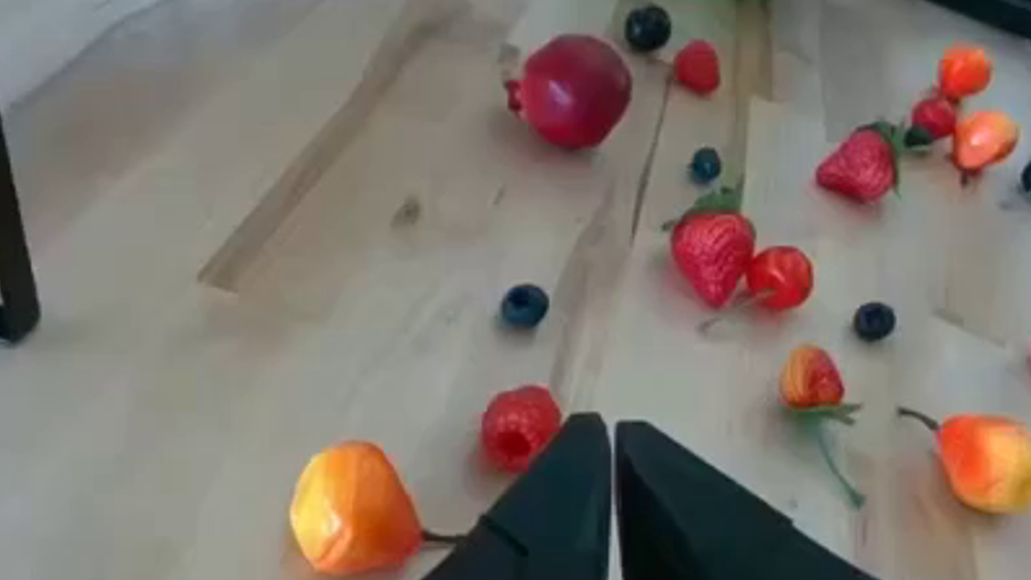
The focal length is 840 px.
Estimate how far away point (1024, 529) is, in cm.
29.6
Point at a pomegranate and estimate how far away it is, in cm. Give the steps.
Position in the image: (571, 89)
Edges: (536, 131), (608, 46)
Size in pixels = sqrt((608 - 536)^2 + (131 - 46)^2) = 111 px
Actual size: about 4.9 cm
Distance = focal length * actual size / size in pixels = 840 * 4.9 / 111 = 37.1 cm
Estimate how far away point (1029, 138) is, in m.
0.519
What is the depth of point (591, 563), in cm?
6.8
